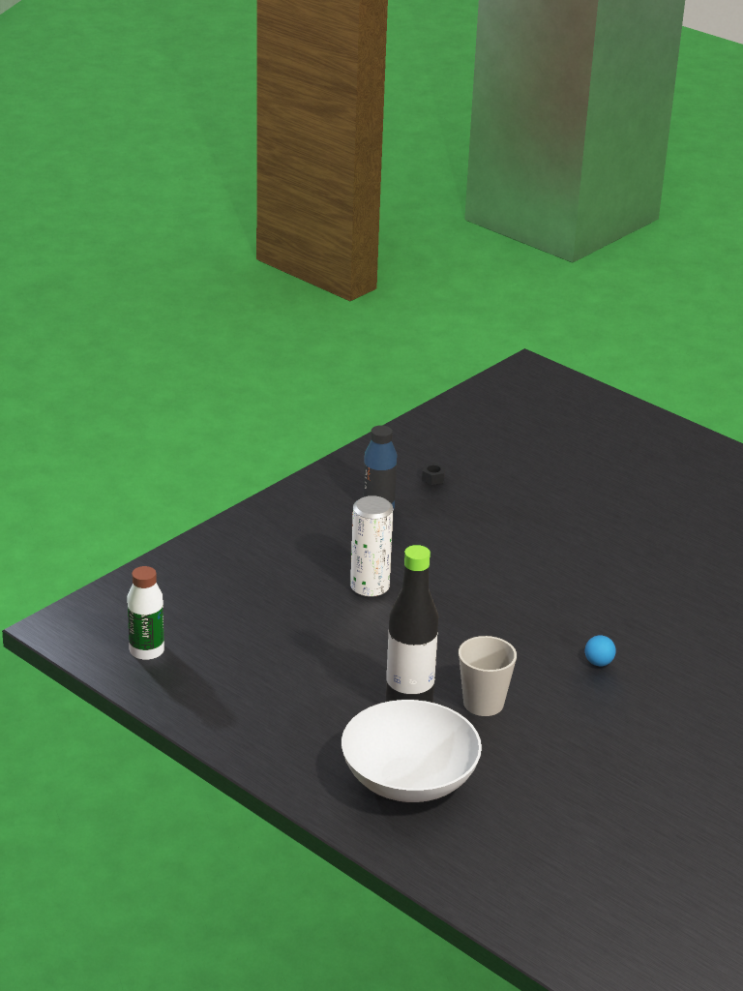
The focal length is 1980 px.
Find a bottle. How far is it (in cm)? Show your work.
Position in the image: (380, 465)
Edges: (364, 466), (395, 467)
Size in pixels = √((395 − 364)² + (467 − 466)²) = 31 px
Actual size ≈ 4.5 cm
Distance = focal length × actual size ÷ size in pixels = 1980 × 4.5 ÷ 31 = 287.4 cm
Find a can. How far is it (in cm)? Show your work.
Position in the image: (371, 546)
Edges: (369, 596), (373, 496)
Size in pixels = √((373 − 369)² + (596 − 496)²) = 100 px
Actual size ≈ 14.0 cm
Distance = focal length × actual size ÷ size in pixels = 1980 × 14.0 ÷ 100 = 277.2 cm
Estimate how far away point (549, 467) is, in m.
2.970
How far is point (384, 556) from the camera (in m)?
2.642
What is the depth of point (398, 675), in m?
2.428
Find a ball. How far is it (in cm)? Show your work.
Position in the image: (600, 650)
Edges: (585, 650), (615, 650)
Size in pixels = 615 − 585 = 30 px
Actual size ≈ 3.8 cm
Distance = focal length × actual size ÷ size in pixels = 1980 × 3.8 ÷ 30 = 250.8 cm
